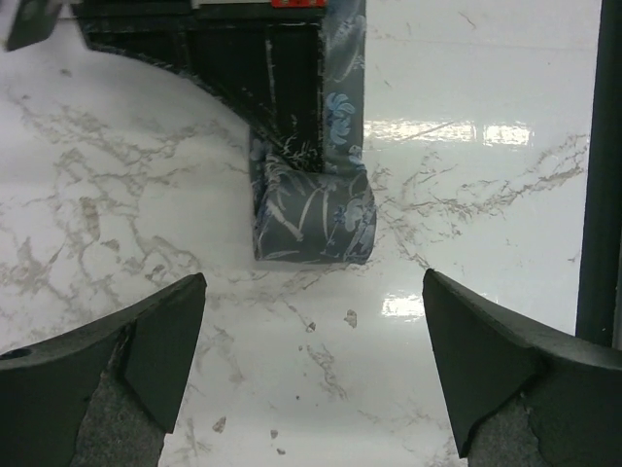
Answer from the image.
Horizontally speaking, is the marble right of the tool tip? Answer yes or no.

no

If the gripper moves 0.04 m in the direction it points, is it still short of the marble, or not? Answer yes or no.

yes

